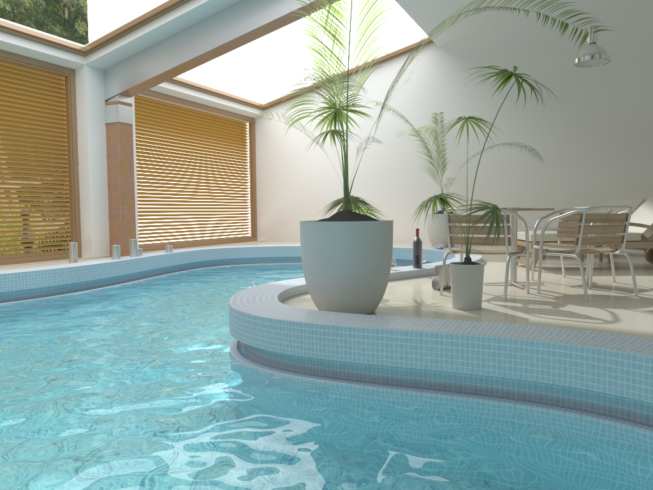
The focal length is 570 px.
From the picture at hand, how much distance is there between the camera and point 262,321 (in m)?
3.45

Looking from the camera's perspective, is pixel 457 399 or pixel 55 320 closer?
pixel 457 399

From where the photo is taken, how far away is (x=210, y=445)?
2.36m

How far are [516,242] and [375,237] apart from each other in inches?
83.6

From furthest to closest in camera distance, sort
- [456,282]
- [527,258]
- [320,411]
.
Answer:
[527,258] > [456,282] > [320,411]

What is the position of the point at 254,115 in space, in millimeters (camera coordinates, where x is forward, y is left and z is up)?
(13604, 1741, 3106)

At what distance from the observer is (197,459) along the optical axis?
222cm

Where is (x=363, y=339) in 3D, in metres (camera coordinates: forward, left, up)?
(3.10, -0.20, -0.52)

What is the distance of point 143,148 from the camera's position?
1070 cm

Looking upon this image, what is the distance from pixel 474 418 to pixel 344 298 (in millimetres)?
1339

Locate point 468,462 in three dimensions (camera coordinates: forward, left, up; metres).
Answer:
(2.17, -0.54, -0.84)

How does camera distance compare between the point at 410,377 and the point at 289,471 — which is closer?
the point at 289,471

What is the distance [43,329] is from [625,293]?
4898 mm

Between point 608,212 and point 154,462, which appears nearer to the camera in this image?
point 154,462

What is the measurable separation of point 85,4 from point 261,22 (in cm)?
1511

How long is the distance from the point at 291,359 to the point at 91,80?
7371 mm

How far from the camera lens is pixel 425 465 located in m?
2.15

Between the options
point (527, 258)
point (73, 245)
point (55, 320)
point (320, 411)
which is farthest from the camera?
point (73, 245)

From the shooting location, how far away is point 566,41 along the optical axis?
1083 cm

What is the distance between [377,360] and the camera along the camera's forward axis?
3.08m

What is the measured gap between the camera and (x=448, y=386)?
3.04 meters

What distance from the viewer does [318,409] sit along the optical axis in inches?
109

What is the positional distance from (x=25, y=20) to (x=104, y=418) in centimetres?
1895
